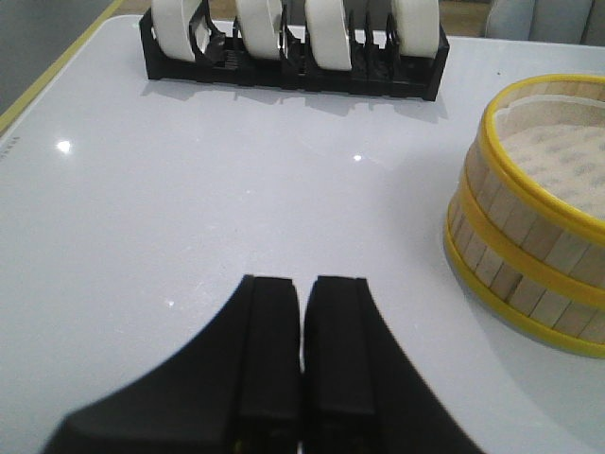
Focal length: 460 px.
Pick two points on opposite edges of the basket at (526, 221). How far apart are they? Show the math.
Physical span ≈ 20.0 cm
Edges: (524, 80), (524, 331)
Span in the image = 331 - 80 = 251 px
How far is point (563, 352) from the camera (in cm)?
37.4
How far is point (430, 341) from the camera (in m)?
0.374
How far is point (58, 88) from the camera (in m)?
0.620
